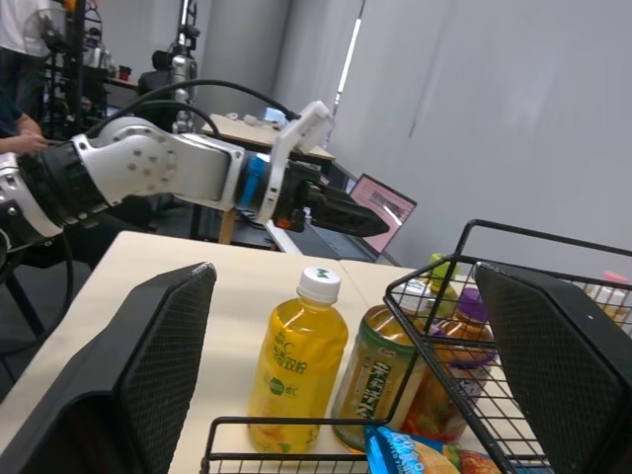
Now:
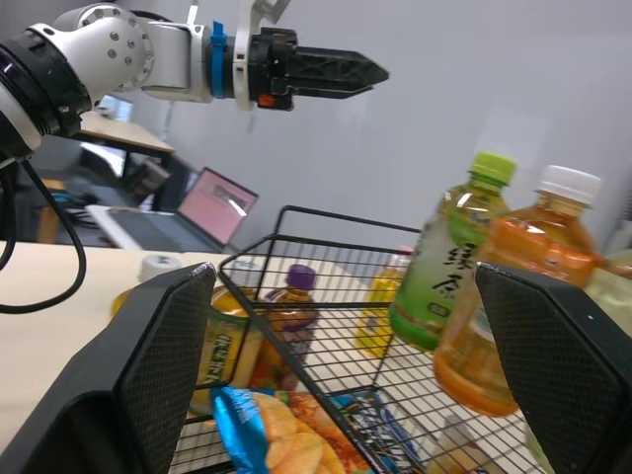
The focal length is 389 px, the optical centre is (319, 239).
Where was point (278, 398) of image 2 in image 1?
[447, 457]
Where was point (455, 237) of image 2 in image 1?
out of view
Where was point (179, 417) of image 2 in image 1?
on the gripper
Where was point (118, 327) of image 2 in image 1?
on the gripper
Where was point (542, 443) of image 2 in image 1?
on the gripper
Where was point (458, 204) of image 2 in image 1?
out of view
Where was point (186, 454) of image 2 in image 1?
out of view
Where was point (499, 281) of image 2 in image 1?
on the gripper
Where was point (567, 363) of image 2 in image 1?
on the gripper
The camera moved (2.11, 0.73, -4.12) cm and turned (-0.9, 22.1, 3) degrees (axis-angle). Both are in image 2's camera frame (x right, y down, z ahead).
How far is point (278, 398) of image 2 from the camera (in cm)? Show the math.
Same point in image 1: (447, 457)
Lens distortion: small
With the camera's turn undone = (447, 457) rotated by (0.9, -22.1, -3) degrees = (303, 435)
Shift in y = 435 - 398 = 37 px
Pixels from centre = 435 - 239 = 196 px
Depth = (focal length * move down - pixels from centre * move ahead) / shift = (389 * 0.73 - 196 * (-4.12)) / 37 = (283.97 - (-807.52)) / 37 = 1091.49 / 37 = 29.5 cm
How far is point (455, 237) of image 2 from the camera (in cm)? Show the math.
Same point in image 1: out of view, so can't triangulate
Depth by eye ≈ 25.1 cm
